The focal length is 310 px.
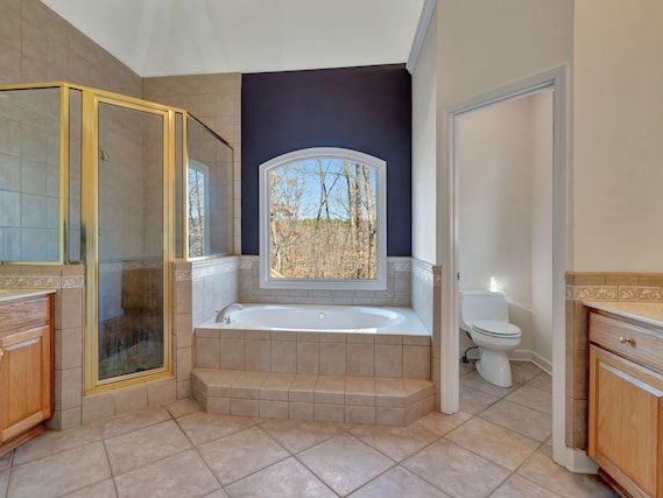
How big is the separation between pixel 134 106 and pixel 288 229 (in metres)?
1.64

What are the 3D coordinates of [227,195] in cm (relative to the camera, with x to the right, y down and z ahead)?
(-107, -54, 315)

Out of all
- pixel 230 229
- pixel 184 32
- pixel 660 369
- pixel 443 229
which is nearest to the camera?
pixel 660 369

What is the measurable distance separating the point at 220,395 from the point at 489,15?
288 cm

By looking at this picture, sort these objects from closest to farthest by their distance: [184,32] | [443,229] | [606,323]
[606,323] → [443,229] → [184,32]

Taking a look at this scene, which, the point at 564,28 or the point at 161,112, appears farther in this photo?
the point at 161,112

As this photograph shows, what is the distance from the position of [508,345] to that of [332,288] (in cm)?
156

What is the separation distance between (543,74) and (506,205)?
5.38 ft

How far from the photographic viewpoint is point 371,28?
8.36ft

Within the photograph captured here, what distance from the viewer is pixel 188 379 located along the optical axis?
2258 mm

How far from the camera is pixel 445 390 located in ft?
6.98

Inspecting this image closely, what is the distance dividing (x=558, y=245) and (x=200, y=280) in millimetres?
2348

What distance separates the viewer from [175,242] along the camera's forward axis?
2.29 m

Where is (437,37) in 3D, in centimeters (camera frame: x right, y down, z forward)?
(70, -140, 213)

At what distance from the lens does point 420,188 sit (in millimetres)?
2750

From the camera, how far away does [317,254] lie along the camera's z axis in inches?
127

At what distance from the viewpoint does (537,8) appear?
171 cm

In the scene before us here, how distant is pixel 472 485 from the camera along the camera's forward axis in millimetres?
1493

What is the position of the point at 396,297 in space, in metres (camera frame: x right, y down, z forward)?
(0.63, 0.49, 3.15)

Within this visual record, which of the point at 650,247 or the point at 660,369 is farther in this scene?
the point at 650,247

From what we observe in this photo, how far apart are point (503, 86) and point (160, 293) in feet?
8.51

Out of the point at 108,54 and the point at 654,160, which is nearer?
the point at 654,160

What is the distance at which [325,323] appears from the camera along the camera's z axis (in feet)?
9.81
